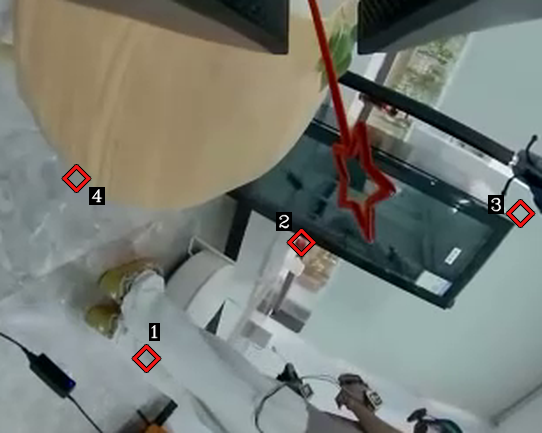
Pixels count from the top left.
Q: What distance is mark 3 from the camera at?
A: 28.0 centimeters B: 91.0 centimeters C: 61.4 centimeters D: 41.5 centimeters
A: B
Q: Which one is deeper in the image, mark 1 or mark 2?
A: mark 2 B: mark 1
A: A
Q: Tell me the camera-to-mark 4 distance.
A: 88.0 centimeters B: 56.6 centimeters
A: B
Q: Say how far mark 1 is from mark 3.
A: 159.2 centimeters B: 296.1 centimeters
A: A
